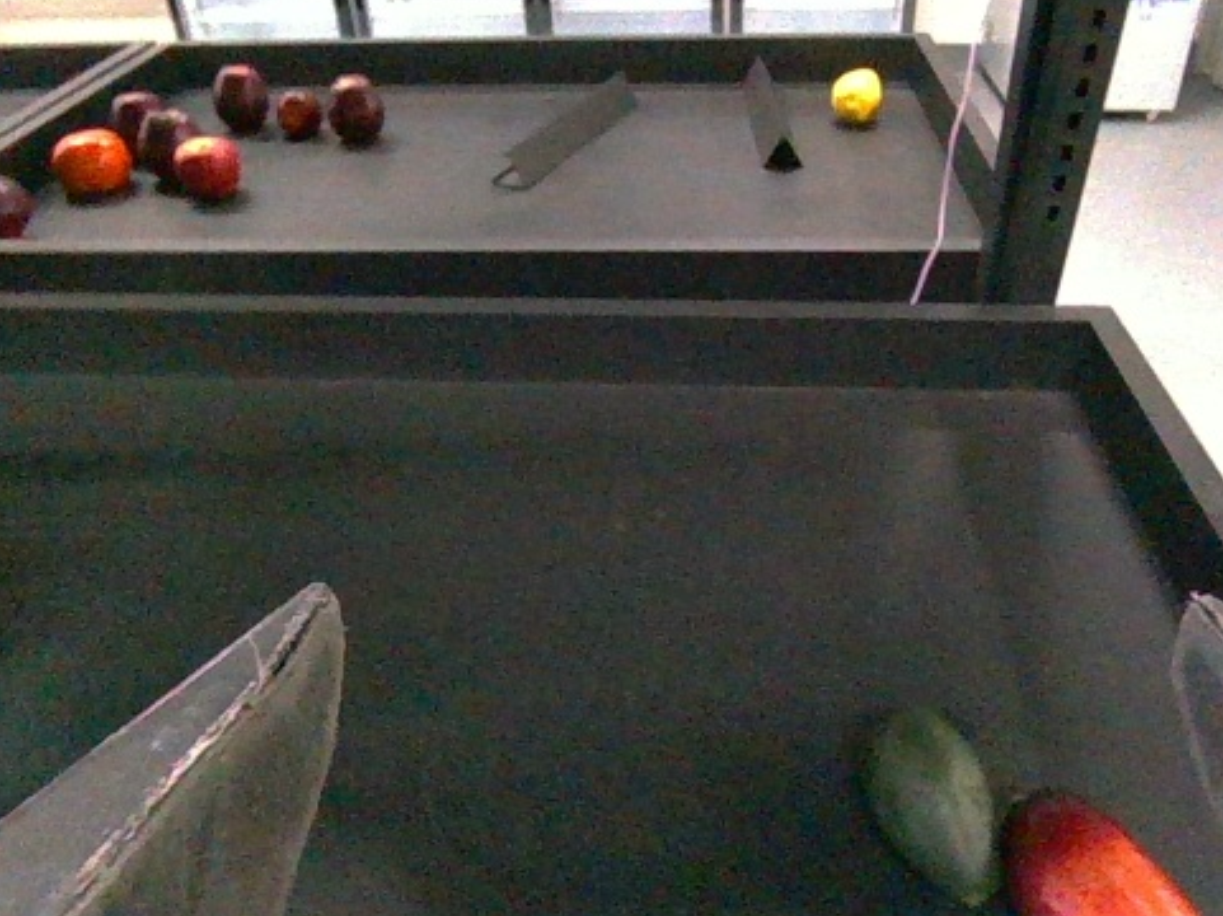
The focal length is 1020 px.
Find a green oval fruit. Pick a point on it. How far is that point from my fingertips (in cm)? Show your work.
Where the fingertips would meet: pixel (753, 629), depth: about 10.0 cm
Green oval fruit: pixel (931, 797), depth: about 48.2 cm
Ahead = object depth - fingertip depth = 48.2 - 10.0 = 38.2 cm
Right of the fingertips: about 11.5 cm
Down from the fingertips: about 16.7 cm
Distance = sqrt(ahead^2 + right^2 + down^2) = sqrt(38.2^2 + 11.5^2 + 16.7^2) = 43.2 cm
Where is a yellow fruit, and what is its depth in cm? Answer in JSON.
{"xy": [858, 90], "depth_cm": 136.5}
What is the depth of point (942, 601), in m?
0.655
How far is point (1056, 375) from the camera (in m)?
0.844
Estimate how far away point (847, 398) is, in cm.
84.9
